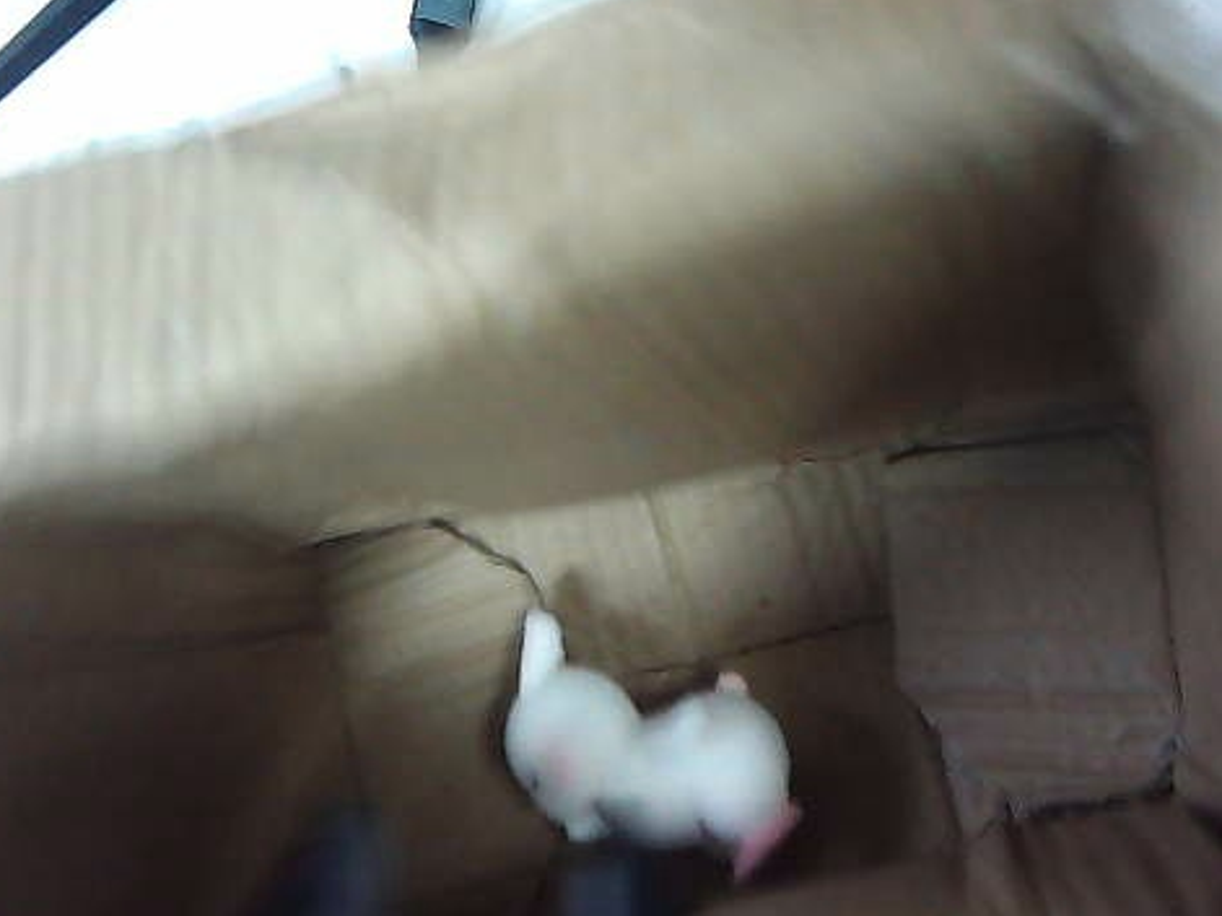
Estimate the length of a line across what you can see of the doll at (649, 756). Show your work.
Physical size ~ 6.5 cm
Endpoints: (508, 710), (791, 804)
Apparent size = sqrt((791 - 508)**2 + (804 - 710)**2) = 298 px
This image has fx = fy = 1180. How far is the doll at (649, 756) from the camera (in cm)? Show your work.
Distance from the camera = focal length * physical size / apparent size = 1180 * 6.5 / 298 = 25.7 cm
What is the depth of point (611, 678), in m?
0.266
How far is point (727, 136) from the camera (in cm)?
15.4
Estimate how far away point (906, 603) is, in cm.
24.1
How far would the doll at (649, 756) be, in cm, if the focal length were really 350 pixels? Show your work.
Distance from the camera = focal length * physical size / apparent size = 350 * 6.5 / 298 = 7.6 cm
